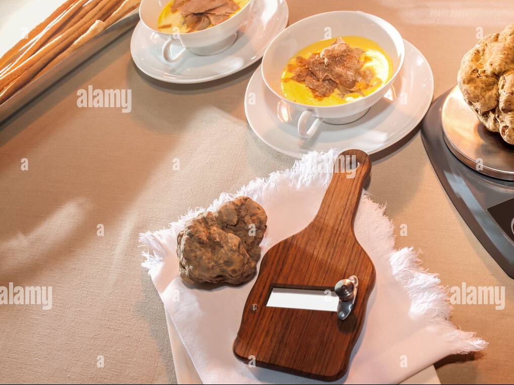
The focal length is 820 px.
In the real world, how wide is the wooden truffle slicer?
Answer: The physical width of the wooden truffle slicer comes out to 8.6 centimeters.
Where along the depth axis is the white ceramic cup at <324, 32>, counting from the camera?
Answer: Relative to the camera, the white ceramic cup at <324, 32> sits at a depth of 77.7 centimeters.
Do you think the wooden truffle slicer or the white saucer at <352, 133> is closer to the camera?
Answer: Comparing how far the wooden truffle slicer and the white saucer at <352, 133> are from the camera, the nearer is the wooden truffle slicer.
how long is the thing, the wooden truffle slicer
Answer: The object referred to as the wooden truffle slicer is roughly 17.8 centimeters long.
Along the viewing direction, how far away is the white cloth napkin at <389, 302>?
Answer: The white cloth napkin at <389, 302> sits 62.6 centimeters from the camera.
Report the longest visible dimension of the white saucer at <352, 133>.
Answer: At its longest, the white saucer at <352, 133> measures roughly 16.6 centimeters.
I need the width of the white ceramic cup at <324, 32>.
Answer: The true width of the white ceramic cup at <324, 32> is 12.6 centimeters.
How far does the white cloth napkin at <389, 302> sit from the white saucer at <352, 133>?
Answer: Straight-line distance, the white saucer at <352, 133> to the white cloth napkin at <389, 302>: 17.6 centimeters.
